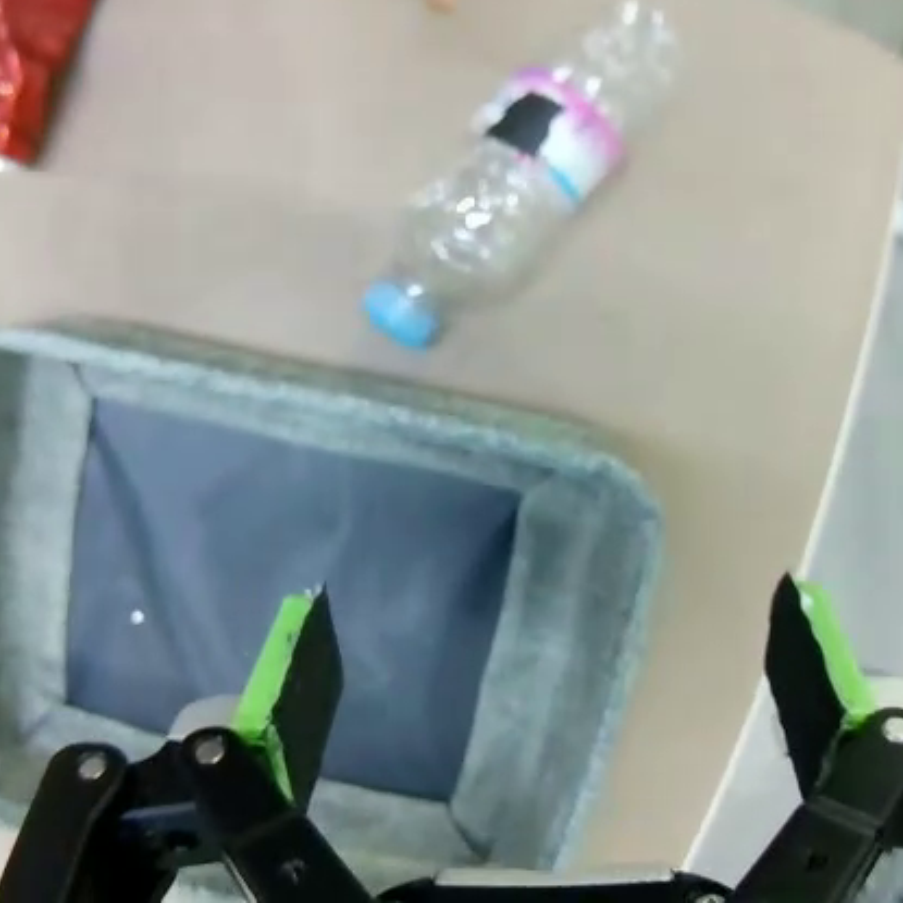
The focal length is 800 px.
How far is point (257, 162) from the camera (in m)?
0.339
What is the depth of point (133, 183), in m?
0.336
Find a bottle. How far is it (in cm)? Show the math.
Position in the image: (514, 186)
Edges: (477, 136), (575, 215)
Size in the image = √((575 − 477)² + (215 − 136)²) = 126 px
True size ≈ 5.1 cm
Distance from the camera = focal length × true size / size in the image = 800 × 5.1 / 126 = 32.4 cm
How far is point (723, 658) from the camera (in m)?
0.367
